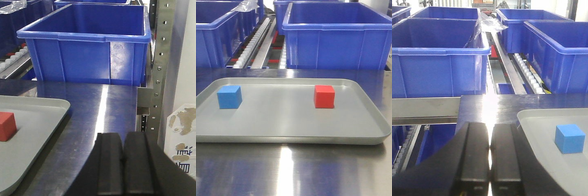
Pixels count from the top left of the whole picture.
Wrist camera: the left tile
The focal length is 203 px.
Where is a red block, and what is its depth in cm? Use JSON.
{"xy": [2, 125], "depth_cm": 31.7}
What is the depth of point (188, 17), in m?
0.669
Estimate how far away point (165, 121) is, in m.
0.838
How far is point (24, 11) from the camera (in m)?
0.868
